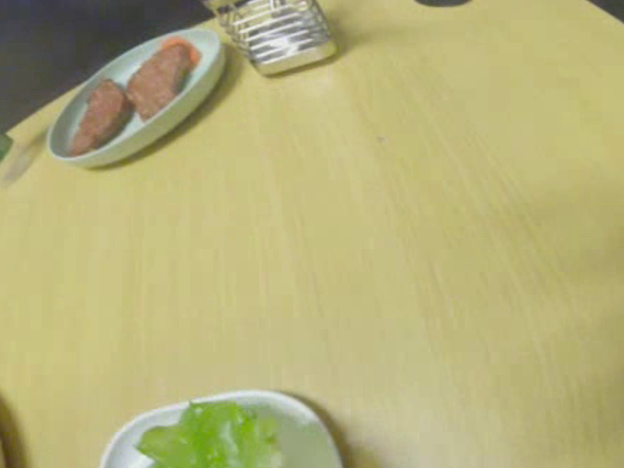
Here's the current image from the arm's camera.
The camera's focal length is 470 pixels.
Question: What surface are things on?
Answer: They are on a light yellowish wood-grain table with a curved edge.

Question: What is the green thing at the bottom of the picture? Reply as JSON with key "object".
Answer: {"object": "leafy green lettuce"}

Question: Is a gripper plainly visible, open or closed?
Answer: No gripper plainly visible

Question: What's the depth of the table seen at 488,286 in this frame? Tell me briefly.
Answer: Estimated at 9.1 inches.

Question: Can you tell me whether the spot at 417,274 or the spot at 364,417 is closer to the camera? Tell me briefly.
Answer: The spot at 364,417 is closer to the camera.

